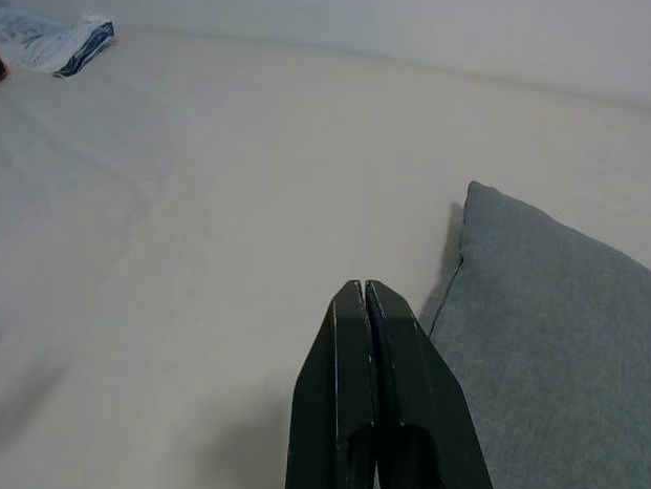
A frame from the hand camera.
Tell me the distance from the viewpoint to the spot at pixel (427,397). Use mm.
Somewhere near 70mm.
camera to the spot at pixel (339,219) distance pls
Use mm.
Around 495mm.
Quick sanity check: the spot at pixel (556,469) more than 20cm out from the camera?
yes
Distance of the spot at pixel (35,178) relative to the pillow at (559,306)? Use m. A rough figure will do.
Straight line: 0.61m.
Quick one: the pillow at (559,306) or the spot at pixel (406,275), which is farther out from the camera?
the spot at pixel (406,275)
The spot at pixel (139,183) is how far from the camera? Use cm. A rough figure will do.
Its depth is about 53cm.
